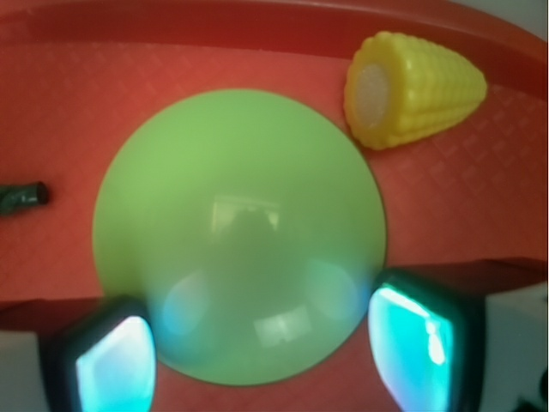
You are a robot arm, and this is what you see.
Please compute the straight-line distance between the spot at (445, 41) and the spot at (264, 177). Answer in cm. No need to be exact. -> around 8 centimeters
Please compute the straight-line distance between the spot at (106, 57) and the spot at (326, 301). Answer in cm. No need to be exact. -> around 12 centimeters
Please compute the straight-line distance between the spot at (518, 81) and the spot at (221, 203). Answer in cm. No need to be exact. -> around 12 centimeters
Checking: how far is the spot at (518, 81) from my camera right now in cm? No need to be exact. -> around 9 centimeters
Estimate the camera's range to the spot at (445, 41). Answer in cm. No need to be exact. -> around 9 centimeters
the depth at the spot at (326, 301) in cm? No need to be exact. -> around 6 centimeters
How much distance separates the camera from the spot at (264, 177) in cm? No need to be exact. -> around 6 centimeters
